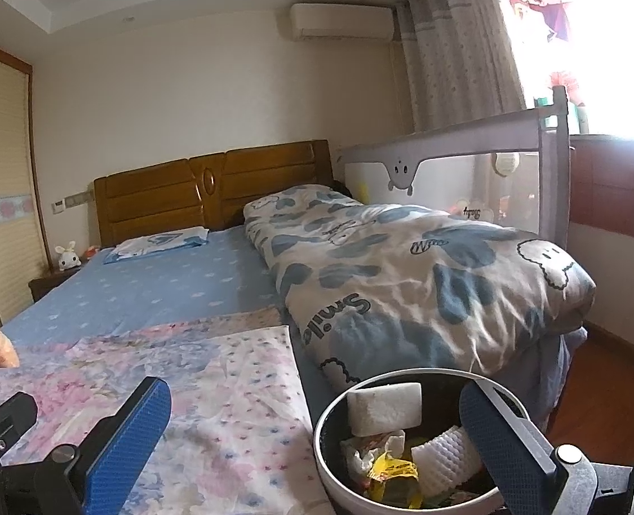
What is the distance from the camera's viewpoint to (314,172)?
2.511 m

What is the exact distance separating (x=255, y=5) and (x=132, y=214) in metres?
1.856

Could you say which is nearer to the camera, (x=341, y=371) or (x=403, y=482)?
(x=403, y=482)

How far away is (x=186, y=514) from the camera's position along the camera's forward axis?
0.694 feet

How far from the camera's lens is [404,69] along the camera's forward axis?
2486 millimetres

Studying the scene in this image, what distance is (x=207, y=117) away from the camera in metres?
2.327

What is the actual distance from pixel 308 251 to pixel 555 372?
2.465ft

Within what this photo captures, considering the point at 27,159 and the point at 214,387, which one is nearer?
the point at 214,387

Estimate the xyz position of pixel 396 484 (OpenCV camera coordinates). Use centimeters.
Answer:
(6.7, 18.6, 23.8)

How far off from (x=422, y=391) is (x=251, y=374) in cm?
22.0

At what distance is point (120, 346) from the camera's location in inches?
27.99

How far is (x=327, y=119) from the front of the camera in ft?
8.240

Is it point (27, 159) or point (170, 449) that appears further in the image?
point (27, 159)

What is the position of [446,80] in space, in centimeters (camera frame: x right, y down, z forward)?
(87.6, -121.2, 203.0)

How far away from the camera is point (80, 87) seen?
2.028 metres

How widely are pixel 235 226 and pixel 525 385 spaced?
84.83 inches

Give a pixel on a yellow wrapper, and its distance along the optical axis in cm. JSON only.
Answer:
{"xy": [390, 473], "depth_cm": 25.0}

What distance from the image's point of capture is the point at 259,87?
2.366 m
